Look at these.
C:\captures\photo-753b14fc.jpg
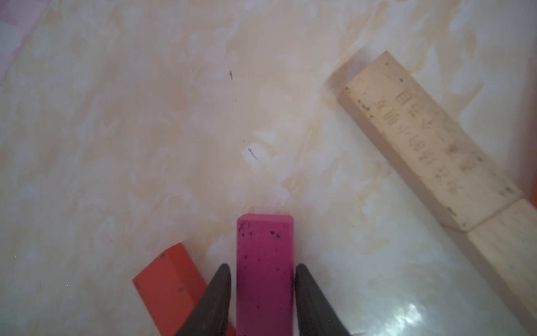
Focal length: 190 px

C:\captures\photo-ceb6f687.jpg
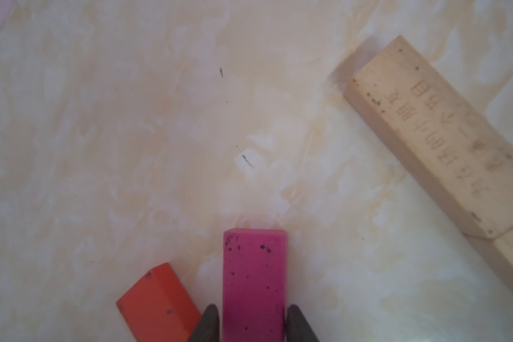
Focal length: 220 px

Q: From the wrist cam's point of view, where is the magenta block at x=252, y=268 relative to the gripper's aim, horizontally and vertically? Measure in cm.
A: 0.0 centimetres to the right, then 1.5 centimetres up.
